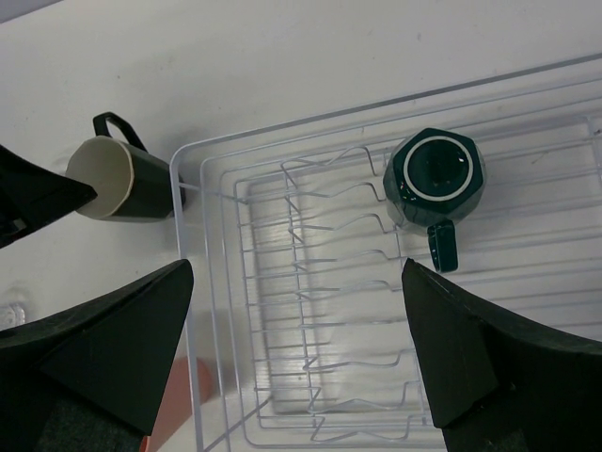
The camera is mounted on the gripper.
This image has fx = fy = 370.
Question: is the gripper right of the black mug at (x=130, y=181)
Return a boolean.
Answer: true

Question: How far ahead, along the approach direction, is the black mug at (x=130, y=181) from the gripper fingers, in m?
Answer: 0.176

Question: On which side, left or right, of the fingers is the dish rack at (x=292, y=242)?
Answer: left

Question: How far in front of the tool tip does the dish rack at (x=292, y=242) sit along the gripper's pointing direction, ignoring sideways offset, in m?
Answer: 0.174

